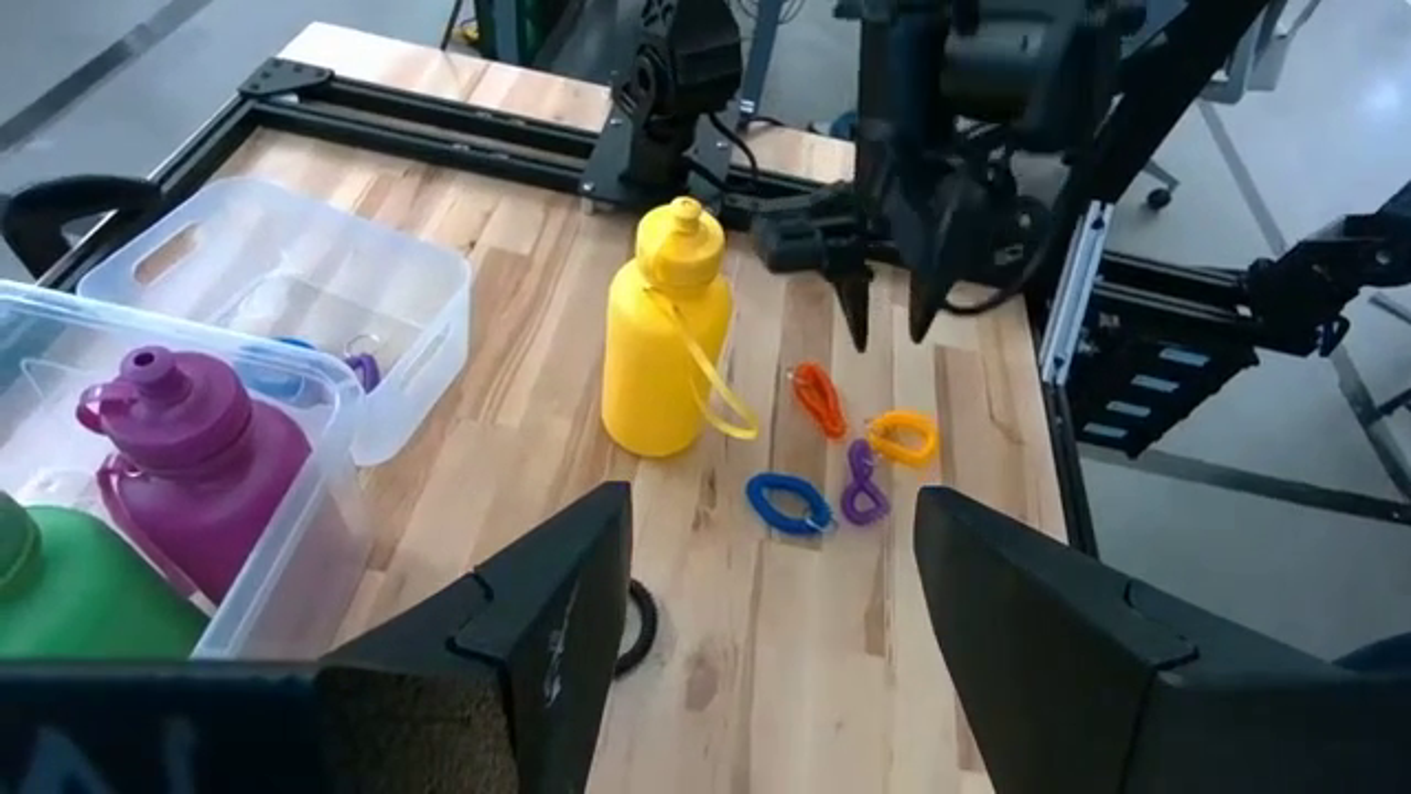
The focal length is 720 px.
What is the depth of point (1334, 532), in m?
1.681
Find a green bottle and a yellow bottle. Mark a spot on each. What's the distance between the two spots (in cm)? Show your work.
Green bottle: at (91, 607), depth ≈ 27.0 cm
Yellow bottle: at (669, 296), depth ≈ 39.2 cm
Difference in the image plane ≈ 25.3 cm
Depth difference = 39.2 − 27.0 = 12.2 cm
Straight-line distance = √(difference in the image plane² + depth difference²) = √(25.3² + 12.2²) = 28.1 cm
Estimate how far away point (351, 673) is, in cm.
3.8
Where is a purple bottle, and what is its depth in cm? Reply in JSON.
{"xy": [199, 473], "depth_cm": 28.4}
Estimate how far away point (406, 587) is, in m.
0.423
